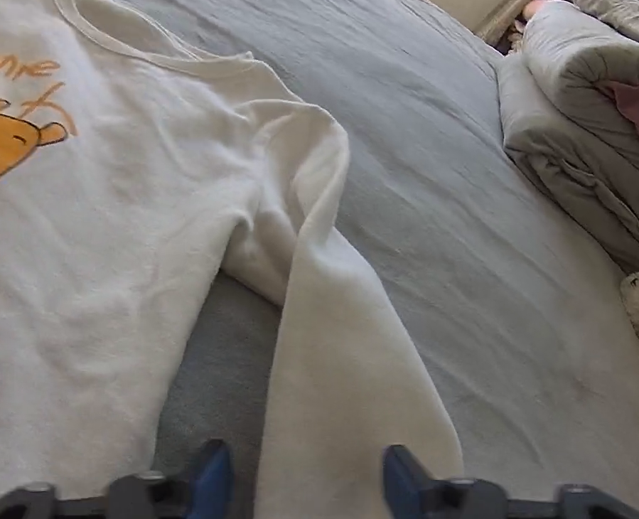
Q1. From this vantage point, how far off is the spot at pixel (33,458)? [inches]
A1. 4.8 in.

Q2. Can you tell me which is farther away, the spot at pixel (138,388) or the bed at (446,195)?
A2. The bed at (446,195).

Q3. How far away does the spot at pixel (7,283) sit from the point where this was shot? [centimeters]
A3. 15.2 cm.

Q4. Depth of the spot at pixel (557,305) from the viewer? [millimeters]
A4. 393 mm.

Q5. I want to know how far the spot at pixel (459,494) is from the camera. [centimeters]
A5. 9.1 cm.

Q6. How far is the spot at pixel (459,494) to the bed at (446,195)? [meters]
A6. 0.336 m.

